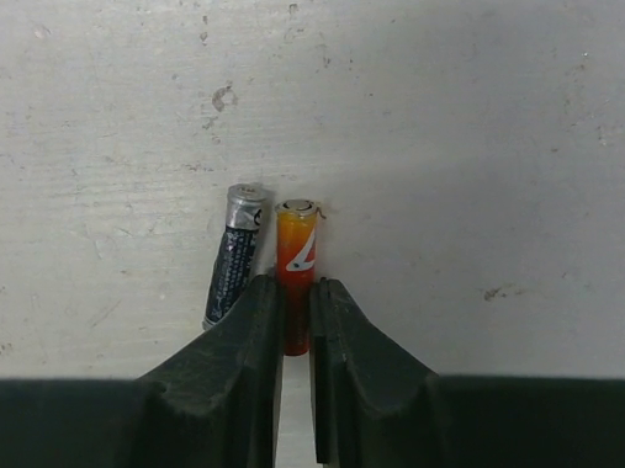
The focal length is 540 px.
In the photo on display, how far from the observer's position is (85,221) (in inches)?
5.79

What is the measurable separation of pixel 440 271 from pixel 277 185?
50 mm

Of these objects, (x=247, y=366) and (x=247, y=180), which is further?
(x=247, y=180)

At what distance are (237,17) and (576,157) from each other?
0.298ft

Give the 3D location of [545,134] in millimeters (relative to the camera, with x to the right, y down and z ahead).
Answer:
(58, -25, 133)

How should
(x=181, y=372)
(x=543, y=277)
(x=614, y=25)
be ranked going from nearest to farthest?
(x=181, y=372)
(x=614, y=25)
(x=543, y=277)

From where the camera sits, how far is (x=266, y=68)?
13.0 cm

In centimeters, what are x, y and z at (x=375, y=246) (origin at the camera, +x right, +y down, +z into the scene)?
(1.7, 0.3, 14.6)

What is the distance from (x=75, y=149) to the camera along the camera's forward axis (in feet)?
0.459

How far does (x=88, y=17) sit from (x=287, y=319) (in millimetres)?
91

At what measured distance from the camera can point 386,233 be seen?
5.68 inches

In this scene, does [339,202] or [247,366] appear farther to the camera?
[339,202]

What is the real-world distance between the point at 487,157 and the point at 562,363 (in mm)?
67

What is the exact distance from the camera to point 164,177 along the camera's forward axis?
0.142 meters

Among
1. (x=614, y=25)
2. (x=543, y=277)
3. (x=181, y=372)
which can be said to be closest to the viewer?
(x=181, y=372)

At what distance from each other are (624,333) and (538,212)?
4.6 centimetres

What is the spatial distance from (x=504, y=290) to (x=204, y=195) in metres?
0.086

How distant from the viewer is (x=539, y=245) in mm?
144

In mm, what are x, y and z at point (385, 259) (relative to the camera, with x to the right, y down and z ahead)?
(20, 7, 147)

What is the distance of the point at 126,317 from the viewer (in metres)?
0.158

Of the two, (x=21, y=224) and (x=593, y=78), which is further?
(x=21, y=224)

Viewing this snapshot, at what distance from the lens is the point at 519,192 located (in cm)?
13.9

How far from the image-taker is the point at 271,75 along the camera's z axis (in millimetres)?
131
